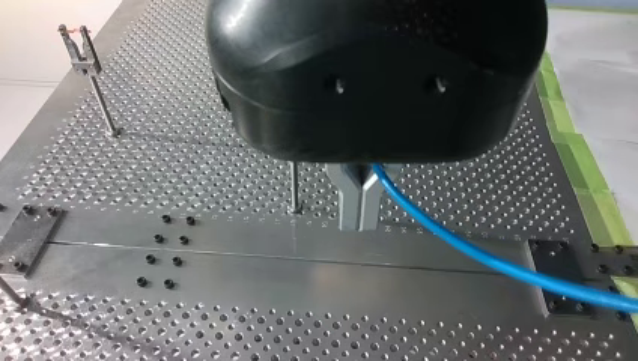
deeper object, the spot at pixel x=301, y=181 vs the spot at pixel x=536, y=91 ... The spot at pixel x=536, y=91
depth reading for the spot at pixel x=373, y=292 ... 51.3 cm
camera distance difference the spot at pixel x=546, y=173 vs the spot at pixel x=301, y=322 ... 16.3 cm
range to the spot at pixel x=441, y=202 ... 60.7 cm
